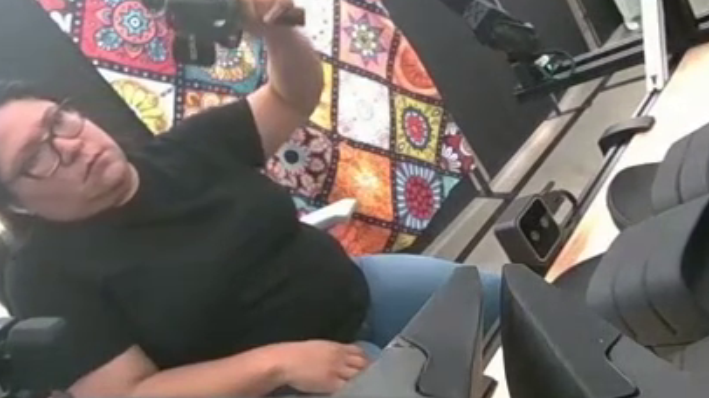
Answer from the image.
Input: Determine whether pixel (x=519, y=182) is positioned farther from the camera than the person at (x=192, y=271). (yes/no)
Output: yes
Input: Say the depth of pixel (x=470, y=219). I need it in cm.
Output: 266.4 cm, roughly.
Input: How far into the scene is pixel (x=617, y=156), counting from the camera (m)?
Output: Depth: 0.543 m.
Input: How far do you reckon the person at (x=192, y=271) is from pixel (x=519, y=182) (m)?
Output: Approximately 2.276 m.
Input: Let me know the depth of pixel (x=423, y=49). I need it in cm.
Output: Looks like 261.9 cm.
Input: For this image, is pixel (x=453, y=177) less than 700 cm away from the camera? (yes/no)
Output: yes
